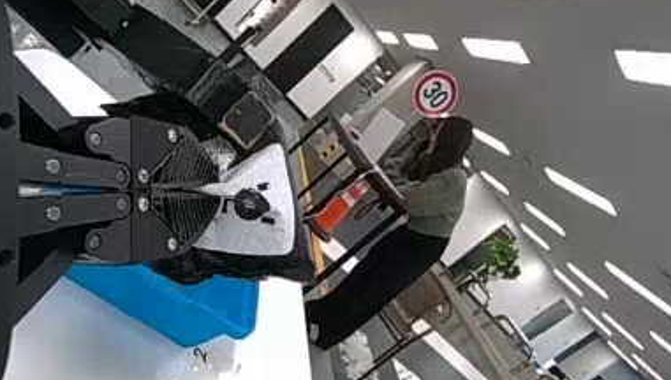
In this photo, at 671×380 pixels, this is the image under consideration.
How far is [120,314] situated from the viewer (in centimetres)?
37.4

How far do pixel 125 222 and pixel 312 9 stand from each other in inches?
281.54

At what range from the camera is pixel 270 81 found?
6672 millimetres

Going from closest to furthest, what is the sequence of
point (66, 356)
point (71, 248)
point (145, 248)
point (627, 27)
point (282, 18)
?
point (71, 248), point (145, 248), point (66, 356), point (627, 27), point (282, 18)

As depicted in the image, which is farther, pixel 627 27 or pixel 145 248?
pixel 627 27

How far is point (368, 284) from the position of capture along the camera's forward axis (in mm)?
2067

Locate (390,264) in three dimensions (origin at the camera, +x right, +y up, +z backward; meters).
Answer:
(0.290, -0.399, -2.036)

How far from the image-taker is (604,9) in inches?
101.09

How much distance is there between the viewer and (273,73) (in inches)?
261.03

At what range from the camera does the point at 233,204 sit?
0.186 meters

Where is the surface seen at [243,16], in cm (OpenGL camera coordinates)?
(-153.8, 291.7, -639.3)

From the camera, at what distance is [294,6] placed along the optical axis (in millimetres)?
6494

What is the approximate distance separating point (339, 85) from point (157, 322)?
6.798 m

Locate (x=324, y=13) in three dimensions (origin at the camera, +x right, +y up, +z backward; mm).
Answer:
(-185, 3090, -6634)

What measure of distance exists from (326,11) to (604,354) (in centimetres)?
850.7

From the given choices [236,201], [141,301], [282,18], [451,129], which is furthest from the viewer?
[282,18]

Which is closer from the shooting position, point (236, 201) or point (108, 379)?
point (236, 201)

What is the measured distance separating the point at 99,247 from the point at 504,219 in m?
8.049

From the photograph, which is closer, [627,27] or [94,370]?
[94,370]

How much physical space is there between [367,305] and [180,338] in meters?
1.755

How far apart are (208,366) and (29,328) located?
183 mm

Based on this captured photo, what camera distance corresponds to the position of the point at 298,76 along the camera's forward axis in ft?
21.943

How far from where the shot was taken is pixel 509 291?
7542 millimetres
